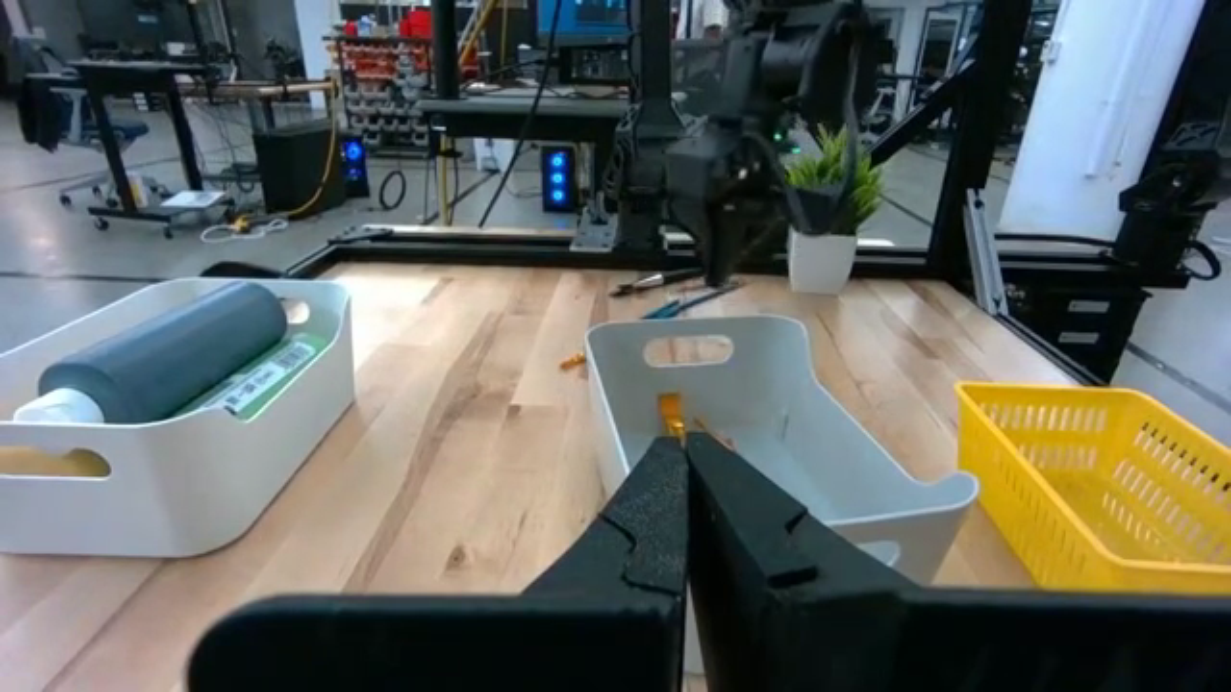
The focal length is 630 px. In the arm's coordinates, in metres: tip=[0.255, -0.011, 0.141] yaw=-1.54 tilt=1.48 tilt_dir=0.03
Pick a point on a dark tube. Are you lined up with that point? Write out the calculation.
Dark tube: at (166, 354)
Where the gripper would land if lowered straight down: below the picture
Offset right in the picture ~ -0.259 m
Offset up in the picture ~ 0.212 m
Picture right, in the arm's axes = (cos(yaw), sin(yaw)) = (cos(-1.54), sin(-1.54)) = (0.031, -1.000)
Picture up, in the arm's axes = (-sin(yaw), cos(yaw)) = (1.000, 0.031)
Move = offset right * picture right + offset up * picture up = -0.259 * (0.031, -1.000) + 0.212 * (1.000, 0.031) = (0.204, 0.266) m
Goal = tip + move = (0.255, -0.011) + (0.204, 0.266) = (0.459, 0.255) m
Distance to move = sqrt(0.204**2 + 0.266**2) = 0.335 m
Lined up (within 0.02 m)? 0.335 >= 0.02, so no
